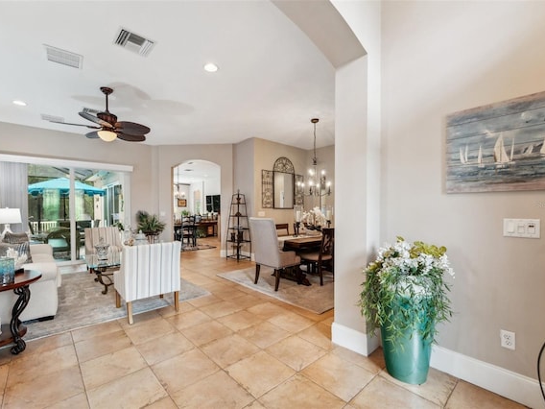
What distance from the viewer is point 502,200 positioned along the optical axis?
5.84 feet

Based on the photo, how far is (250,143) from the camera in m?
6.32

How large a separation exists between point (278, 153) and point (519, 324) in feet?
19.0

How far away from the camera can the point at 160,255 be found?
2.96 meters

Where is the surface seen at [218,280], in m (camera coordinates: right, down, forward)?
(-0.97, 1.36, 4.45)

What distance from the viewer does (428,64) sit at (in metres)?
2.08

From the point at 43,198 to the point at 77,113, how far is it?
242 cm

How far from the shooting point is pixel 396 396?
175cm

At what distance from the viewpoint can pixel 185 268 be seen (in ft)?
17.6

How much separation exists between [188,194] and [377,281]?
43.7 feet

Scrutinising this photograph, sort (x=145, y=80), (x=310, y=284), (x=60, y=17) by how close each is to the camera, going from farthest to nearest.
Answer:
(x=310, y=284) > (x=145, y=80) > (x=60, y=17)

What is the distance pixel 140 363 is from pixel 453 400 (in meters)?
2.33

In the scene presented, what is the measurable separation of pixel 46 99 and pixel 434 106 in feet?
17.1

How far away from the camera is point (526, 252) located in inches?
67.0

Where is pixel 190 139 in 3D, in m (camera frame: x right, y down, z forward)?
(-2.10, -1.65, 6.34)

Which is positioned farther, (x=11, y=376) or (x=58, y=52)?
(x=58, y=52)

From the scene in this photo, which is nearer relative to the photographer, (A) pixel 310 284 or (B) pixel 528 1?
(B) pixel 528 1

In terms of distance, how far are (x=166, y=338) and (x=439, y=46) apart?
138 inches

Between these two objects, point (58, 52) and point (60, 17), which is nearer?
point (60, 17)

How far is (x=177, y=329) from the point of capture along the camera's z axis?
8.70 feet

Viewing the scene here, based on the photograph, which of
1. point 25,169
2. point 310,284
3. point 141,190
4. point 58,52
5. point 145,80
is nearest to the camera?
point 58,52

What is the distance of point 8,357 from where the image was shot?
2.13m

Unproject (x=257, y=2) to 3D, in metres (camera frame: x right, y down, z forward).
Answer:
(-0.13, -1.69, 2.11)
